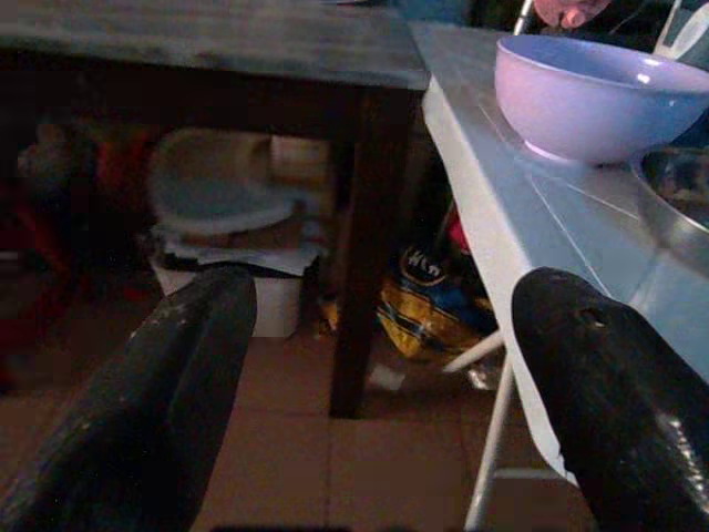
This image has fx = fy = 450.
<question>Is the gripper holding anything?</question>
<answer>No, there is nothing held between the gripper's fingers.</answer>
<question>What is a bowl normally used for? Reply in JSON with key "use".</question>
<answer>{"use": "holding or mixing food"}</answer>
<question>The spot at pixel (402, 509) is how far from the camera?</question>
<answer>78.9 centimetres</answer>
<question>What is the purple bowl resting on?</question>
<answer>the light-colored table on the right</answer>
